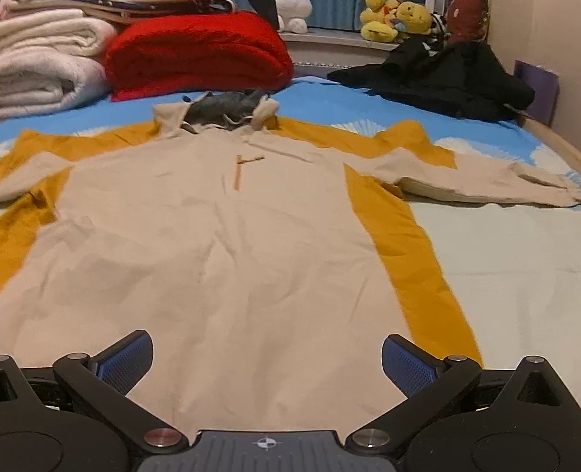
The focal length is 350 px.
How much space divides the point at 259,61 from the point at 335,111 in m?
0.349

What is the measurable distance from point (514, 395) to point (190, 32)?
1.078m

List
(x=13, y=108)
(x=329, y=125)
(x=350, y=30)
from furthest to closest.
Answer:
(x=350, y=30) > (x=13, y=108) > (x=329, y=125)

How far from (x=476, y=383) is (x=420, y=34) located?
175.2 centimetres

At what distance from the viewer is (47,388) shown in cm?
6.9

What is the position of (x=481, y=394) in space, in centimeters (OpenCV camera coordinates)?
(5.0, 4.0, 7.5)

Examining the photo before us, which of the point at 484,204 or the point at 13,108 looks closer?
the point at 484,204

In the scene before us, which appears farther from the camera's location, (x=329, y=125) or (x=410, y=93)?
(x=410, y=93)

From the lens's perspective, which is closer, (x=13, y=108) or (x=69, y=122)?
(x=69, y=122)

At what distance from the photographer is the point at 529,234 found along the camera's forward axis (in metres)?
0.358

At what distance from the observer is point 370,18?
1.439 meters

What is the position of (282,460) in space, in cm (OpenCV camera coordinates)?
(-0.1, 3.7, 5.0)

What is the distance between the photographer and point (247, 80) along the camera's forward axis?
1001 millimetres

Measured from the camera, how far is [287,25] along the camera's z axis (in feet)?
4.520

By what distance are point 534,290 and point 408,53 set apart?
110.3 cm

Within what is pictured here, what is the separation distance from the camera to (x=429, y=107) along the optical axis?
913mm

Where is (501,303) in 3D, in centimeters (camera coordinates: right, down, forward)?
(18.7, 5.6, 26.7)

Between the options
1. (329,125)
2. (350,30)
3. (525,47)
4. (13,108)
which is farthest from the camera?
(350,30)

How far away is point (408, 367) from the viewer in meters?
0.104

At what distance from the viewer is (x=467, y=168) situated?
0.528 metres

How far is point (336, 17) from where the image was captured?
6.062 ft

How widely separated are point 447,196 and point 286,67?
2.556ft

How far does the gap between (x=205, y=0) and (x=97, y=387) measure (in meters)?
1.205
